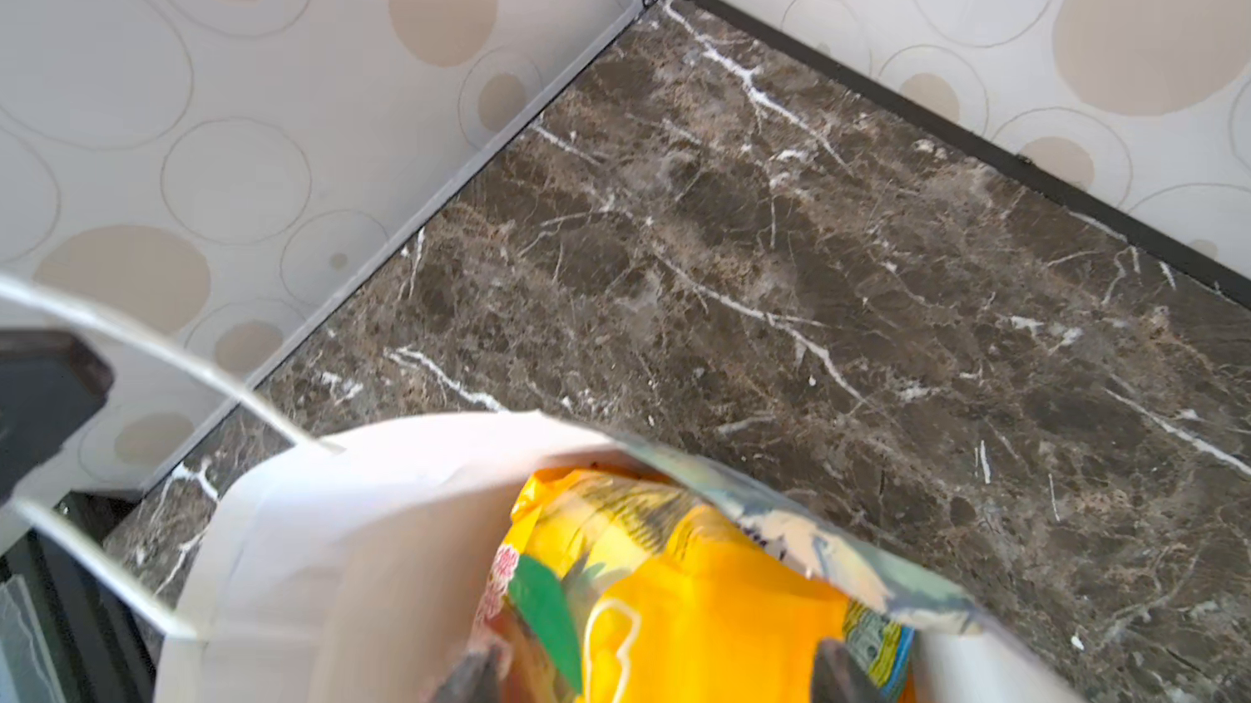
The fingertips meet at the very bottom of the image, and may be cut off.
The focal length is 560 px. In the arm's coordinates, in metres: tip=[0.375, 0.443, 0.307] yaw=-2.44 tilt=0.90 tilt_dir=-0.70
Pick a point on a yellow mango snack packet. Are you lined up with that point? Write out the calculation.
Yellow mango snack packet: pixel (674, 626)
Where the gripper would land if lowered straight down: (693, 657)
Offset right in the picture: about -0.006 m
Offset up in the picture: about 0.007 m
Picture right, in the arm's axes = (cos(yaw), sin(yaw)) = (cos(-2.44), sin(-2.44)) = (-0.764, -0.645)
Picture up, in the arm's axes = (-sin(yaw), cos(yaw)) = (0.645, -0.764)
Move = offset right * picture right + offset up * picture up = -0.006 * (-0.764, -0.645) + 0.007 * (0.645, -0.764) = (0.009, -0.001) m
New position = tip + move = (0.375, 0.443) + (0.009, -0.001) = (0.384, 0.442) m
Distance to move = sqrt(0.009^2 + (-0.001)^2) = 0.009 m
Lined up (within 0.02 m)? 0.009 < 0.02, so yes
